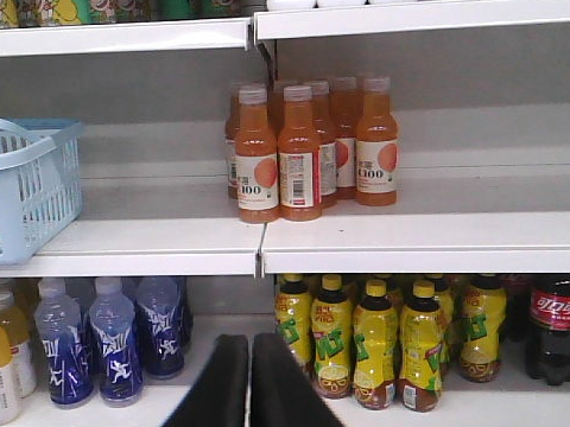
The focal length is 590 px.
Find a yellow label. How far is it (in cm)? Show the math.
Location: (422, 332)
Edge pixels: (403, 348), (441, 348)
Span in the image = 441 - 403 = 38 px
True span: about 5.4 cm
Depth = focal length * true span / span in the image = 590 * 5.4 / 38 = 83.8 cm
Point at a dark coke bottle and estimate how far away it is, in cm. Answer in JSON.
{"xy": [558, 293], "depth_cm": 90.0}
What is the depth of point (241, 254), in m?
0.79
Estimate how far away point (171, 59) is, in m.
1.06
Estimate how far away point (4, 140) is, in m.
0.97
